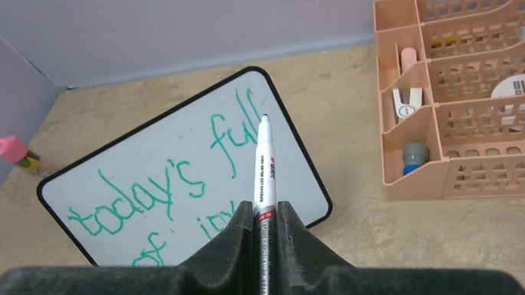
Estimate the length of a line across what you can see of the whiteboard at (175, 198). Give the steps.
Physical size ≈ 29.6 cm
Edges: (78, 247), (298, 137)
Size in the image = √((298 - 78)² + (247 - 137)²) = 246 px
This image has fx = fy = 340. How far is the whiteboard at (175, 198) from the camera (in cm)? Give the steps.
Distance from the camera = focal length · physical size / size in the image = 340 · 29.6 / 246 = 40.9 cm
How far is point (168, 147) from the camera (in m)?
0.38
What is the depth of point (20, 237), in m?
0.62
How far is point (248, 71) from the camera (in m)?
0.36
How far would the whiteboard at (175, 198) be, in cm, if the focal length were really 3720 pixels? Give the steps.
Distance from the camera = focal length · physical size / size in the image = 3720 · 29.6 / 246 = 447.6 cm
